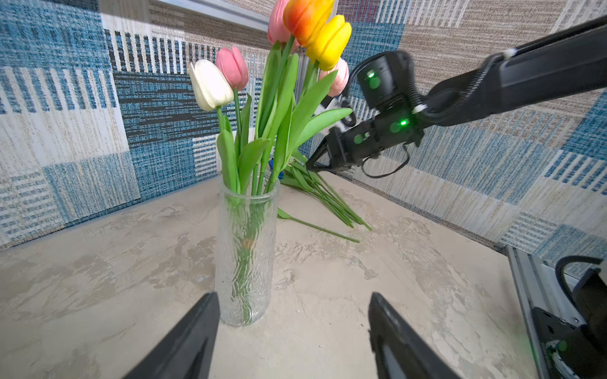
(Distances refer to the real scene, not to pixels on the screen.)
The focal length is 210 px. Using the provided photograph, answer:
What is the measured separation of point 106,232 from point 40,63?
0.271 m

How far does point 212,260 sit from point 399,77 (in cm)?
41.0

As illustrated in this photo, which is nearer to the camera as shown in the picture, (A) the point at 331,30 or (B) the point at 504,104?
(A) the point at 331,30

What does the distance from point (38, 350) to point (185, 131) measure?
0.424 m

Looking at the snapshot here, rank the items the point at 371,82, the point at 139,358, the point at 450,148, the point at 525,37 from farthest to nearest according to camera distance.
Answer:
1. the point at 450,148
2. the point at 525,37
3. the point at 371,82
4. the point at 139,358

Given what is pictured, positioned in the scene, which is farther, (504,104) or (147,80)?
(147,80)

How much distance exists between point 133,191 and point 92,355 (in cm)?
32.3

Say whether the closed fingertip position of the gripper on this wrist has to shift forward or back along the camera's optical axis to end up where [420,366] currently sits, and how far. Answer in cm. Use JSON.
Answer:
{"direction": "back", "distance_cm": 3.3}

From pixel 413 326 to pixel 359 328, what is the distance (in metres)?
0.093

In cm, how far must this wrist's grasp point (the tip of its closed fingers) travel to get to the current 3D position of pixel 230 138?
14.2

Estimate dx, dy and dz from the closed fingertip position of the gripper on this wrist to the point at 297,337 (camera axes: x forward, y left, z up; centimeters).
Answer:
(20.5, -0.9, -15.2)

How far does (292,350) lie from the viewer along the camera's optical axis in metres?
0.284

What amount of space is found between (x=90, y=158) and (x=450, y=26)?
2.746ft

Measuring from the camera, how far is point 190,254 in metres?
0.385

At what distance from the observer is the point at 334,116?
25.9cm

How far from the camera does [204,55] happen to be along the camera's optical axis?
0.504m

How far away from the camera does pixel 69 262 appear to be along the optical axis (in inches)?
13.30

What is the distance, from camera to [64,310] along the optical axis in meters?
0.281

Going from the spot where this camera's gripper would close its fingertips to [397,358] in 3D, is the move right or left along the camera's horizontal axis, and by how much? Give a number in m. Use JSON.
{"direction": "right", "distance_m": 0.038}

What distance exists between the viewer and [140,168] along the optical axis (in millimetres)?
487

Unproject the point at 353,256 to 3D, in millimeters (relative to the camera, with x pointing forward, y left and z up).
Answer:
(443, -128, -144)

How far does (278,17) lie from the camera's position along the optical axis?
0.189 metres

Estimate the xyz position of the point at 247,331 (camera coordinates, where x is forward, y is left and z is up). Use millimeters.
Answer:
(295, 62, -193)

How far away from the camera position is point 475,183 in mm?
570

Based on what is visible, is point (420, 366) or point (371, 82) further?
point (371, 82)

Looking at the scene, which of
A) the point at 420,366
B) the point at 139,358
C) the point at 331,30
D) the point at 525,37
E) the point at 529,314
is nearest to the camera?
the point at 420,366

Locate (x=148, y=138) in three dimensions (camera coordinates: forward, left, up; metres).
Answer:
(0.478, 0.321, 0.094)
